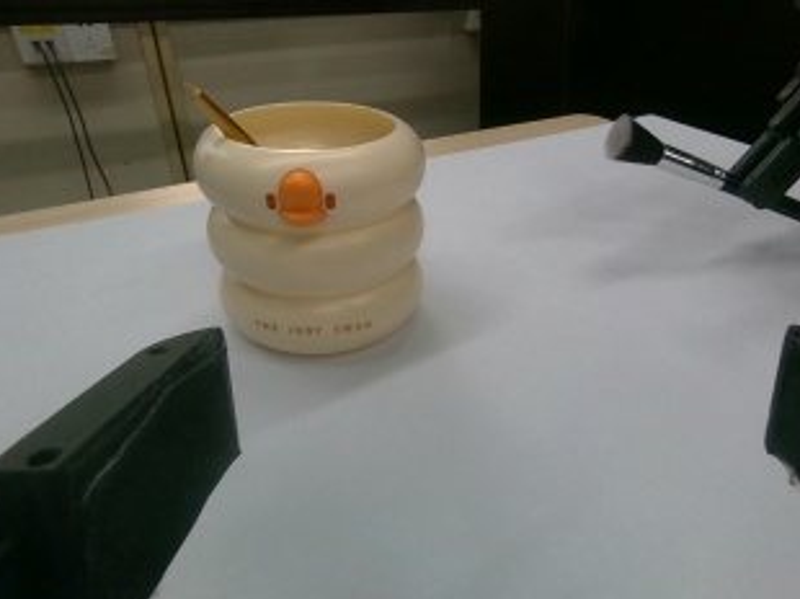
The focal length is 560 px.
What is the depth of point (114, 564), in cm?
6.1
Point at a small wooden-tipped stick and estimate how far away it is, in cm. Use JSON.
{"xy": [236, 135], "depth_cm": 23.1}
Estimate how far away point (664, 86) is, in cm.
125.0
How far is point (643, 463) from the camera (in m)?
0.222
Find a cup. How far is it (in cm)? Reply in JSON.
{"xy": [316, 223], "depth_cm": 22.2}
